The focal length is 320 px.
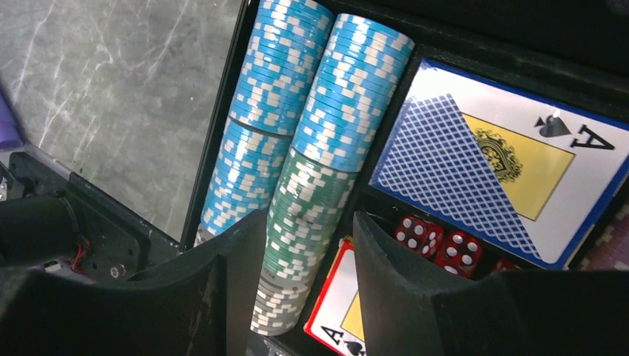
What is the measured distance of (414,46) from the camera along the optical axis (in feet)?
0.49

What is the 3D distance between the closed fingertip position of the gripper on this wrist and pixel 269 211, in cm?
3.6

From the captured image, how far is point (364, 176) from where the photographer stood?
16.9cm

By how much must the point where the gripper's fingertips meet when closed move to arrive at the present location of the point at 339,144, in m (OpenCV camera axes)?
(0.015, -0.034, 0.004)

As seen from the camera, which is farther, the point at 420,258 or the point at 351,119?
the point at 351,119

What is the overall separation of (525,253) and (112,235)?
0.31m

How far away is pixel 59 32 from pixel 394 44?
1.050 ft

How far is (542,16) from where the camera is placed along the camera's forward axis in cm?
11.8

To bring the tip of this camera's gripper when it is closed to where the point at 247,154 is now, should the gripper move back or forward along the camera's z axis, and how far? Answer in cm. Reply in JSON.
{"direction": "forward", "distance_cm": 2.4}

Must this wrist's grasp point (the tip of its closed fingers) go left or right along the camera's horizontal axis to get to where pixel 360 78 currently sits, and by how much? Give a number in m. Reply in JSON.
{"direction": "right", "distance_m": 0.023}

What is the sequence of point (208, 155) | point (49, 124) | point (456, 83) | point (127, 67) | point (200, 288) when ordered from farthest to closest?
point (49, 124) > point (127, 67) > point (208, 155) > point (456, 83) > point (200, 288)

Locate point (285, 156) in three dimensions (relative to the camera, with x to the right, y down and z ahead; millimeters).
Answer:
(-20, -11, 185)

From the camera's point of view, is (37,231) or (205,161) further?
(37,231)

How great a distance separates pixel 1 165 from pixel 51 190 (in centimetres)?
8.9

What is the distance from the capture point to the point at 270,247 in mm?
175

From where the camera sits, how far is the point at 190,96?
0.797ft

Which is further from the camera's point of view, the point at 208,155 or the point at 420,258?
the point at 208,155

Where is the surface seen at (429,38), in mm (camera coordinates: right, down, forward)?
(48, -61, 142)

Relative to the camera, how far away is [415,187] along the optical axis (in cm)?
15.3

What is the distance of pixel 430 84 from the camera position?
145 mm

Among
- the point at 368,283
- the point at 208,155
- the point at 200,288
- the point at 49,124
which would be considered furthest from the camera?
the point at 49,124

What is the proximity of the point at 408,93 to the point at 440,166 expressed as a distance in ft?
0.12

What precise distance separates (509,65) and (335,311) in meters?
0.15

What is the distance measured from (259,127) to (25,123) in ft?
1.07

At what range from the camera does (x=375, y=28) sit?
0.14 m

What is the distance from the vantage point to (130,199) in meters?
0.29

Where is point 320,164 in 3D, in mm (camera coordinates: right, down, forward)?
(0, -6, 156)
